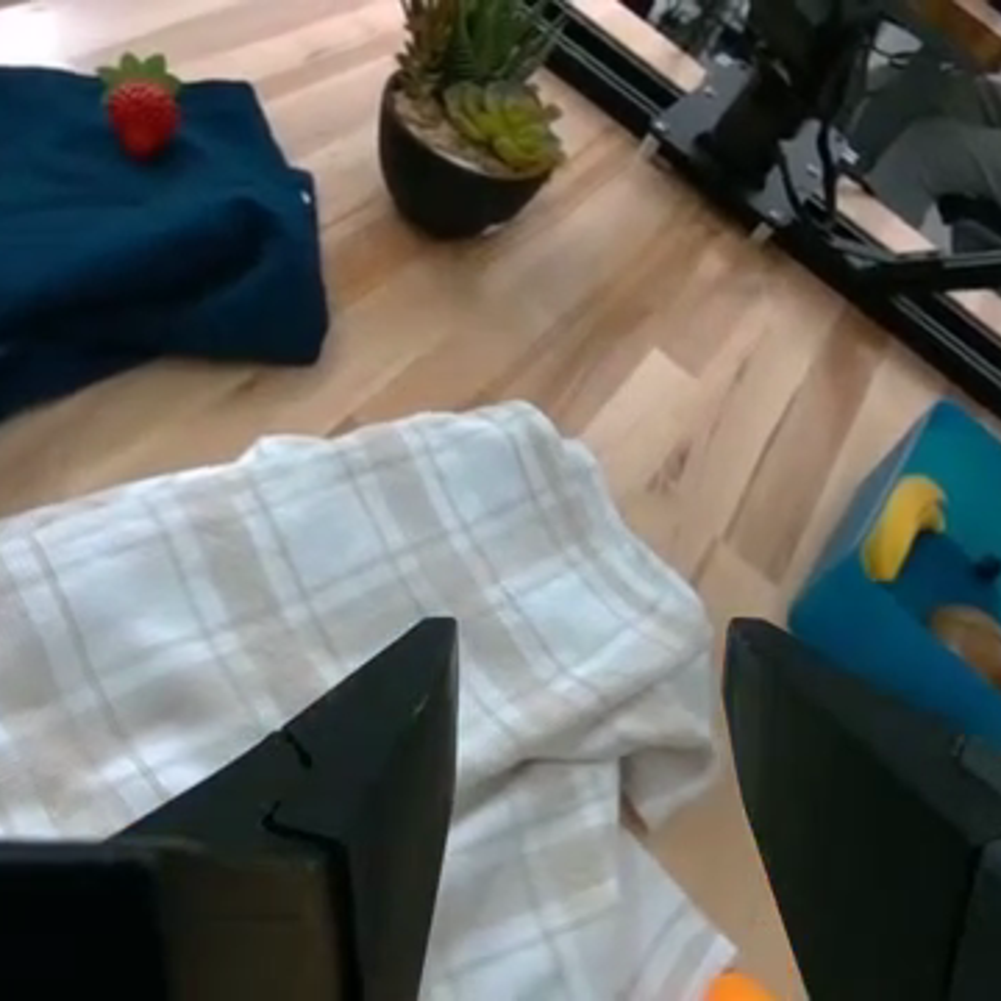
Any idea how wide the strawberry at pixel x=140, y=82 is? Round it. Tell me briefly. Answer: About 4 cm.
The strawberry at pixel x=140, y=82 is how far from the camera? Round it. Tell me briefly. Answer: 43 cm, roughly.
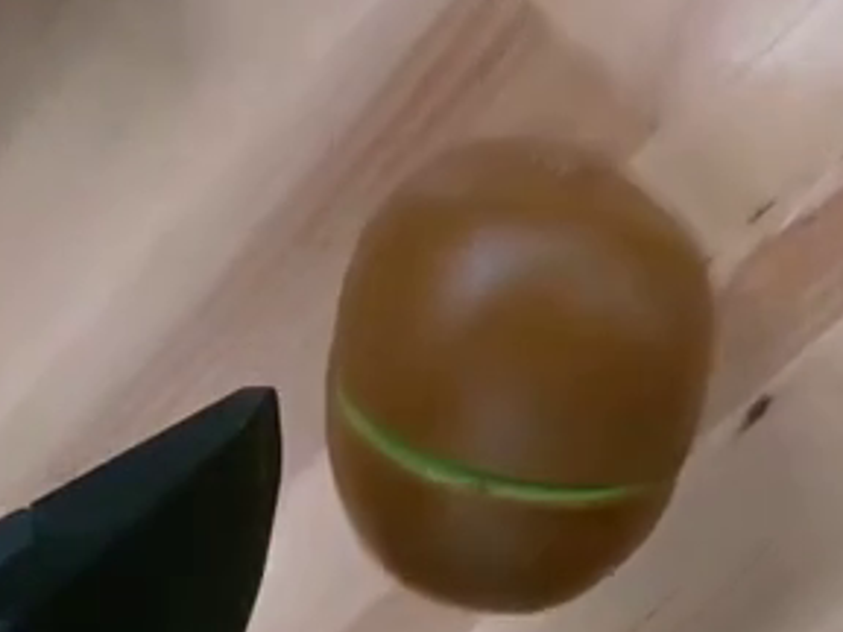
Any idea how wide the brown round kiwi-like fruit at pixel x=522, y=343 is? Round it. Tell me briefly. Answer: About 5 cm.
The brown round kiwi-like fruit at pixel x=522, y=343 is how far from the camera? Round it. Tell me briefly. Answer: 11 cm, roughly.
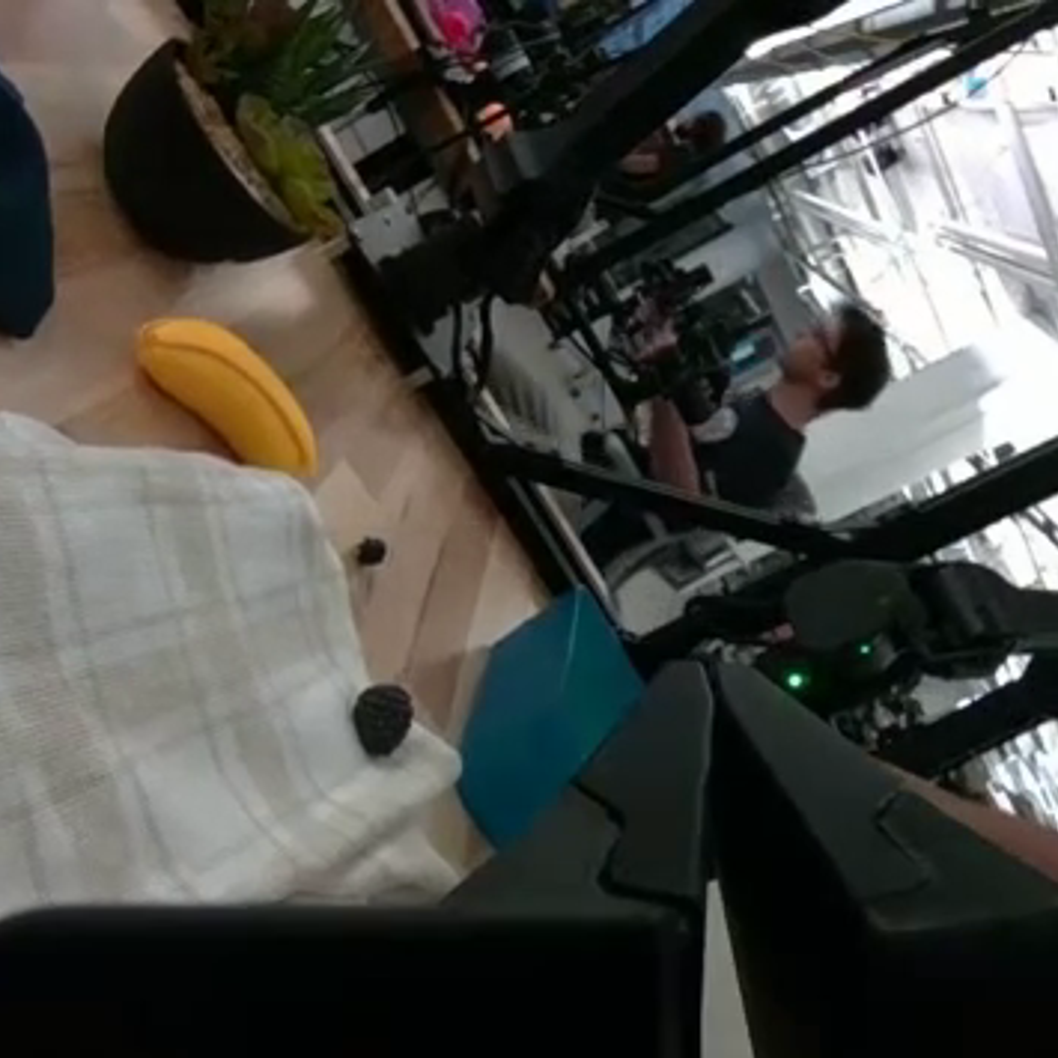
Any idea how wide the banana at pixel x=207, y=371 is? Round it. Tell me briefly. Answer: About 4 cm.
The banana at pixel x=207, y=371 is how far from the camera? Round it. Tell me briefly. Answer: 40 cm, roughly.
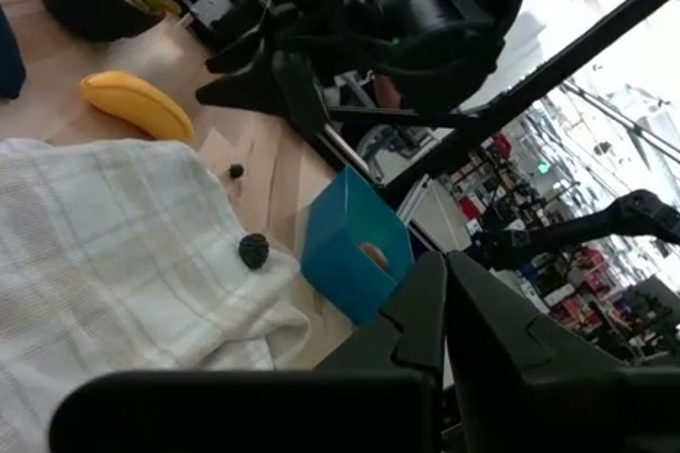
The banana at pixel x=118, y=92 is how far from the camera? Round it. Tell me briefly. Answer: 37 cm, roughly.
